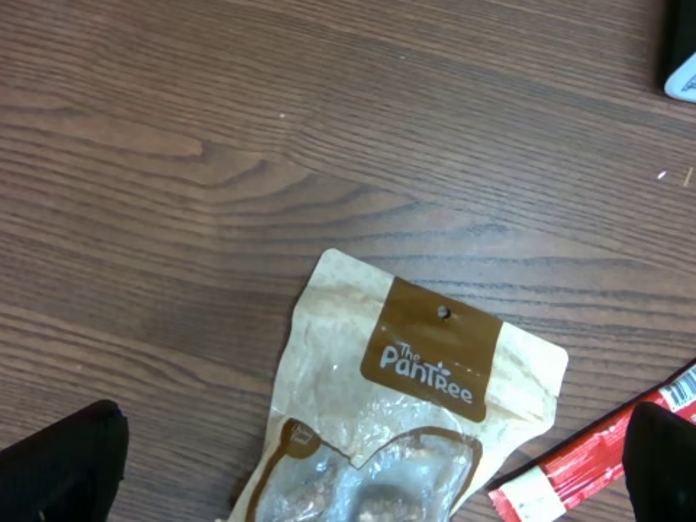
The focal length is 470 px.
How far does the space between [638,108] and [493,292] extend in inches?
5.90

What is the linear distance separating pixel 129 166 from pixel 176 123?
0.037 m

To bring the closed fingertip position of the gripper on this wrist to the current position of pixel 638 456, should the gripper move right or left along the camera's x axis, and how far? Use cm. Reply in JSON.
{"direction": "right", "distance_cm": 4.8}

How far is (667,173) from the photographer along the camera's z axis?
282 millimetres

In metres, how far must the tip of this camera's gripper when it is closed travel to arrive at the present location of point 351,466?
0.175

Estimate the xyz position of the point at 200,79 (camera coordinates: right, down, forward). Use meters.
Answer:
(-0.090, -0.111, 0.292)

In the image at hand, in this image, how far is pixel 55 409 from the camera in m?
0.278

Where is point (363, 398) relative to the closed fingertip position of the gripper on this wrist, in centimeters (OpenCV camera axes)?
(0.5, 3.7, 15.0)

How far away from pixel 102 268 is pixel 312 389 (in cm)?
14.4

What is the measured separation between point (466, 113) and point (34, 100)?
26.3 cm

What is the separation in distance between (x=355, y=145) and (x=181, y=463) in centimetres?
21.2

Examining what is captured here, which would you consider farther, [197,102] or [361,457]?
[197,102]

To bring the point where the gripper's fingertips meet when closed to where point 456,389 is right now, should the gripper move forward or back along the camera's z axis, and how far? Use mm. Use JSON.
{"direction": "forward", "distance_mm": 153}

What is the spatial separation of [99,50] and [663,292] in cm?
37.6

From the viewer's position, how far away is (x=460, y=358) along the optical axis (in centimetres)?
25.7

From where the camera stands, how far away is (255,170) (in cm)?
28.6

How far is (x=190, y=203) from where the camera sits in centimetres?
28.6

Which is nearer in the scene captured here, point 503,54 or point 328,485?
point 328,485

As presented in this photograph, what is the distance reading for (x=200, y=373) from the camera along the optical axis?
0.910 feet

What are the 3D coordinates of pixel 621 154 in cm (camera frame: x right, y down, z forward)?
(17.0, -6.6, 28.4)

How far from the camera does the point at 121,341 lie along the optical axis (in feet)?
0.918

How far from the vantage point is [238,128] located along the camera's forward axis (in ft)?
0.948

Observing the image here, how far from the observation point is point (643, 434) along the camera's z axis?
81mm

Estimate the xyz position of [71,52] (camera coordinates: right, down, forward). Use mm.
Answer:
(-169, -128, 294)

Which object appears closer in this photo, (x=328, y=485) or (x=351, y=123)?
(x=328, y=485)
